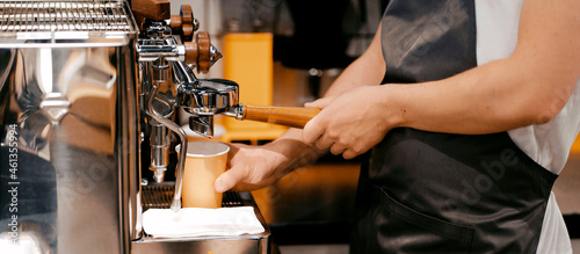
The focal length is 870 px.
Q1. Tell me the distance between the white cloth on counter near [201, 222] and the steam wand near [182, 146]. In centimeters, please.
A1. 11.1 cm

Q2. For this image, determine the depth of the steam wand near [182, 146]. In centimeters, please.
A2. 114.0 cm

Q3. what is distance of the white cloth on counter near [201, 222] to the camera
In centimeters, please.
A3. 117.7 cm

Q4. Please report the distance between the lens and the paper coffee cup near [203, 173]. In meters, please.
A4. 1.222 m

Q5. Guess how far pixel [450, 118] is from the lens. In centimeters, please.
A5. 116.2 cm

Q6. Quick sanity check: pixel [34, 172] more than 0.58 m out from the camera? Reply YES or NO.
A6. YES

